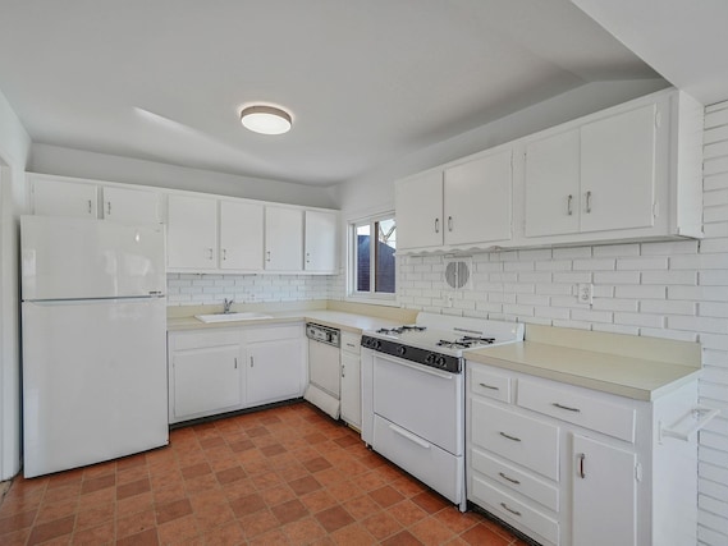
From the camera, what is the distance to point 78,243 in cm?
231

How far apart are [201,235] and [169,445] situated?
180cm

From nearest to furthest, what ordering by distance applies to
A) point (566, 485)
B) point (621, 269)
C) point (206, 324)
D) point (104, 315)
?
point (566, 485) → point (621, 269) → point (104, 315) → point (206, 324)

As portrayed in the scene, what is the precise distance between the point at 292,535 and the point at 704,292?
2279mm

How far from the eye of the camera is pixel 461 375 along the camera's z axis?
2011 millimetres

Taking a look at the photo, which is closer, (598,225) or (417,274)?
(598,225)

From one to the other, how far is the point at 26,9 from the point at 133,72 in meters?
0.48

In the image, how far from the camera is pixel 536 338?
2292 millimetres

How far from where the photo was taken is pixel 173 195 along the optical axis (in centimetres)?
317

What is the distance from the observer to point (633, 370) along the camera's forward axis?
1643mm

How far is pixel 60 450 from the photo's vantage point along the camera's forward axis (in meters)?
2.28

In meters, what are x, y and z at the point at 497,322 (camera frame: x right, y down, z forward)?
(0.88, 0.33, 2.44)

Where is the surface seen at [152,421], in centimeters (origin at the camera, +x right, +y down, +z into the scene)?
(-158, 111, 260)

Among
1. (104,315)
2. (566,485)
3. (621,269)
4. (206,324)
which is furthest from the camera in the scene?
(206,324)

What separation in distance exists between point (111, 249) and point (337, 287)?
2.40m

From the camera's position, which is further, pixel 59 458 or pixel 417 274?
pixel 417 274

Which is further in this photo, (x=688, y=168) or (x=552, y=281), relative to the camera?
(x=552, y=281)

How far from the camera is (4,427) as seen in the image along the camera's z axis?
2.16 m

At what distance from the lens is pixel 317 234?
4.08 metres

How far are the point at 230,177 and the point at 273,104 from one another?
178cm

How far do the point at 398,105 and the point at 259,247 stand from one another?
204 cm

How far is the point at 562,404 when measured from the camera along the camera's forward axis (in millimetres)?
1607

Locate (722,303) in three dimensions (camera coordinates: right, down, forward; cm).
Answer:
(156, 13, 165)
